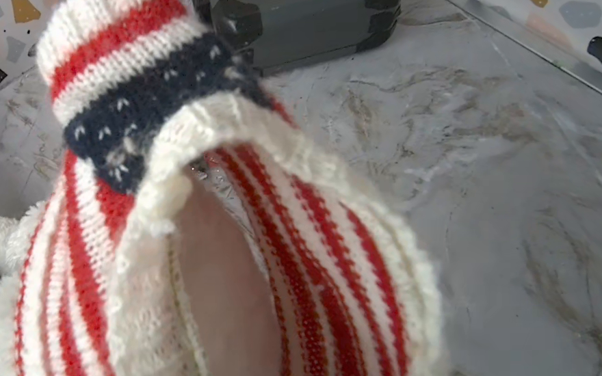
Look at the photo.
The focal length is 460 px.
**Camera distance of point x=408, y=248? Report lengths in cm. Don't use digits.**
fourteen centimetres

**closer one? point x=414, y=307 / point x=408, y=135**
point x=414, y=307

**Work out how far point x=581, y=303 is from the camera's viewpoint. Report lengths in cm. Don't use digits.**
fifty centimetres

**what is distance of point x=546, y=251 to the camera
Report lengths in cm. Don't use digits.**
fifty-two centimetres

